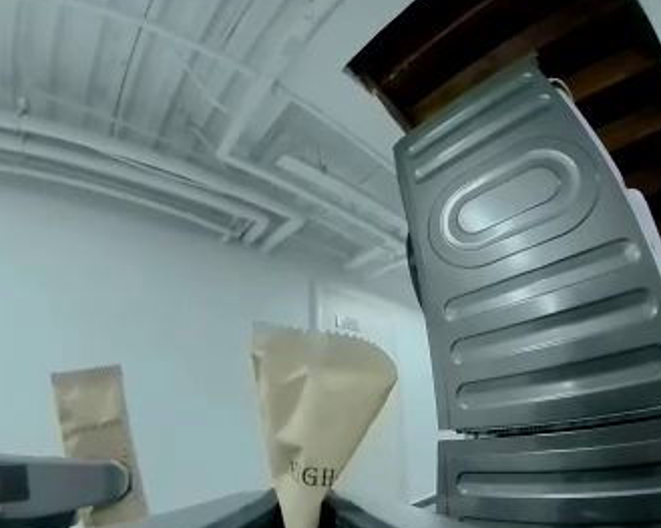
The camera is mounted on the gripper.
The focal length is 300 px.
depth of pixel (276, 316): 2.2 m
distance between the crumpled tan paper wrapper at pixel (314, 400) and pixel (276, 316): 2.2 m
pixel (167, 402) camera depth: 1.4 m
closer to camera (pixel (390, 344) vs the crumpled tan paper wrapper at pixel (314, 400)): the crumpled tan paper wrapper at pixel (314, 400)
